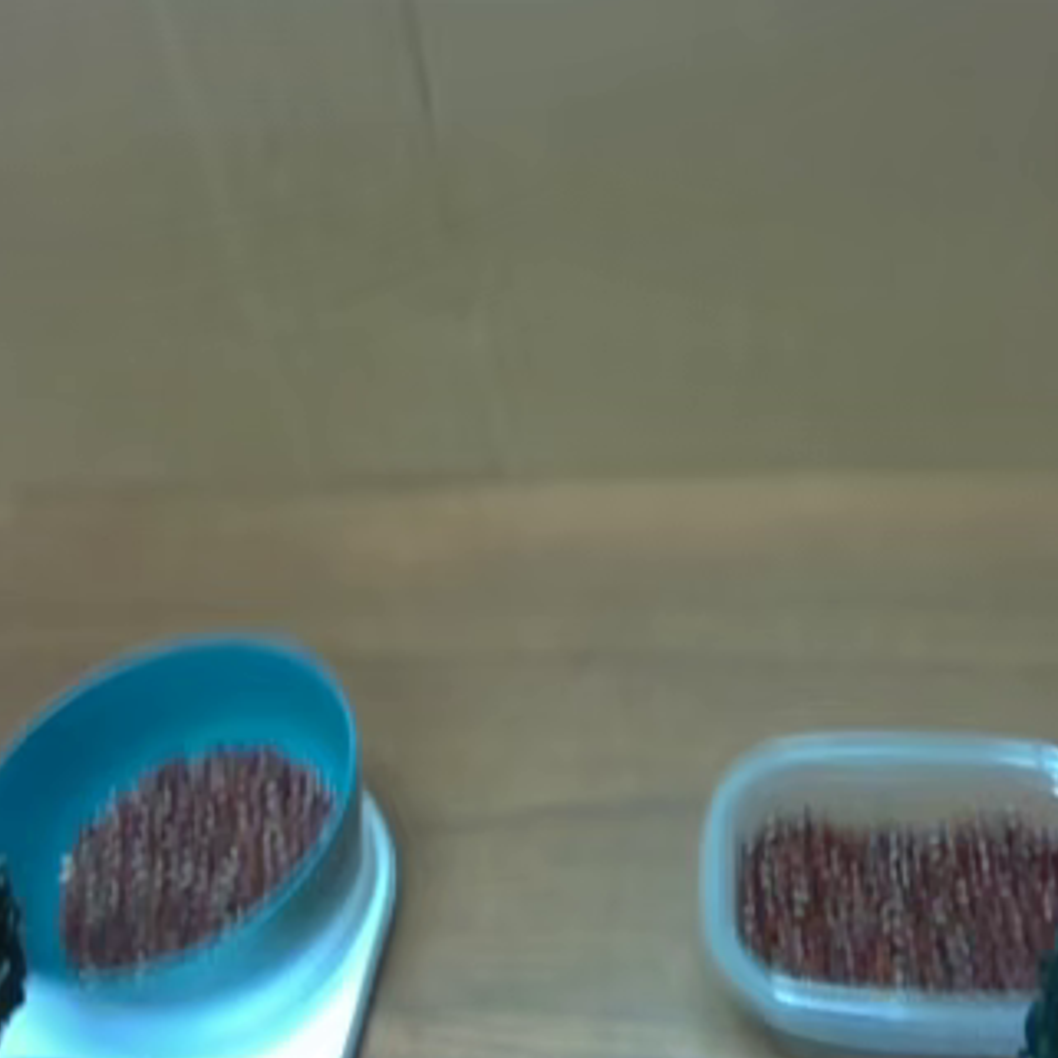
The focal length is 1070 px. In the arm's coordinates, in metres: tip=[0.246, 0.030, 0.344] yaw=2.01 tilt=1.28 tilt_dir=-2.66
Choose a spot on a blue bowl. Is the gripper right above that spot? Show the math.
Blue bowl: at (192, 700)
Spot straight below the gripper: below the picture
Error right in the picture ≈ -0.209 m
Error up in the picture ≈ 0.279 m
Picture right, in the arm's axes = (cos(yaw), sin(yaw)) = (cos(2.01), sin(2.01)) = (-0.425, 0.905)
Picture up, in the arm's axes = (-sin(yaw), cos(yaw)) = (-0.905, -0.425)
Move = error right × picture right + error up × picture up = -0.209 × (-0.425, 0.905) + 0.279 × (-0.905, -0.425) = (-0.164, -0.308) m
New position = tip + move = (0.246, 0.030) + (-0.164, -0.308) = (0.082, -0.278) m
Length of the move = √((-0.164)² + (-0.308)²) = 0.349 m
Lined up (within 0.02 m)? 0.349 ≥ 0.02, so no
